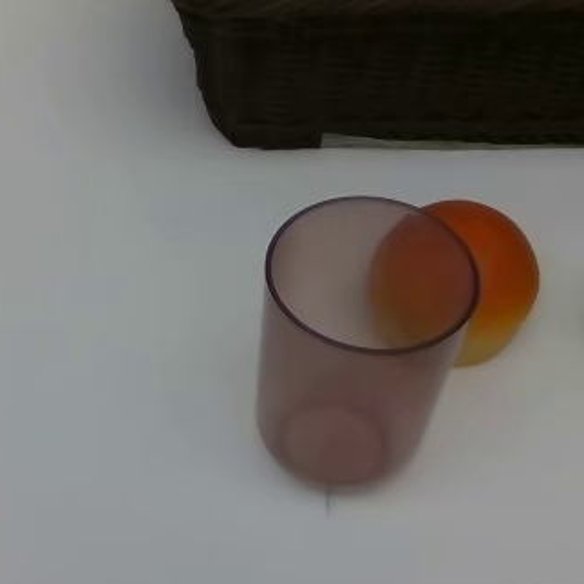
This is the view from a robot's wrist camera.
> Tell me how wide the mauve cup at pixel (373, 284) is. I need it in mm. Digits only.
64
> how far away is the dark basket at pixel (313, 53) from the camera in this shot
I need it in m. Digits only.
0.472
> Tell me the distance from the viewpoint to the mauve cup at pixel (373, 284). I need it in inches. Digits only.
16.0
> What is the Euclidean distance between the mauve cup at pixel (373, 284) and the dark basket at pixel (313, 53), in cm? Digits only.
12.3
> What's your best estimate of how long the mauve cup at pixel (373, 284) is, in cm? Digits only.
10.6
